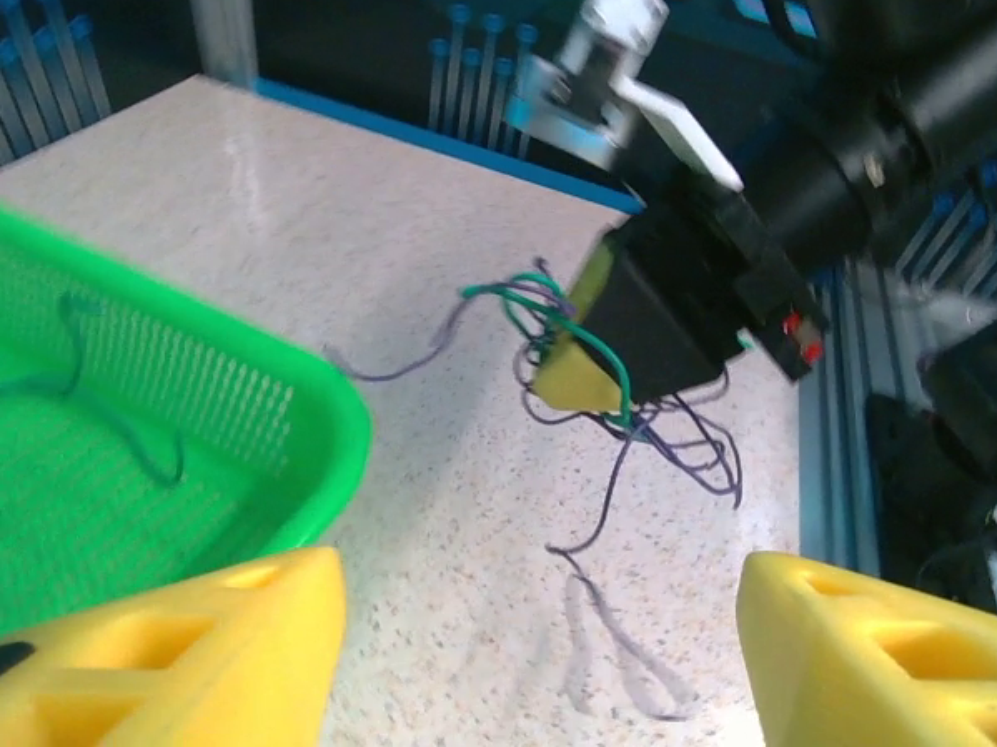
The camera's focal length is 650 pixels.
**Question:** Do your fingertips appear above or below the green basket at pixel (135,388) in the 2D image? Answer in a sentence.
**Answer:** In the 2D image, the fingertips are below the green basket at pixel (135,388).

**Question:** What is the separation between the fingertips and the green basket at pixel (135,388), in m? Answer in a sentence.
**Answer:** From the end effector fingertips to the green basket at pixel (135,388) it is 0.371 m.

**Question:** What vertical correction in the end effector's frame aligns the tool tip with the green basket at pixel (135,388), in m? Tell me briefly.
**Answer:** You'd move 0.122 m down.

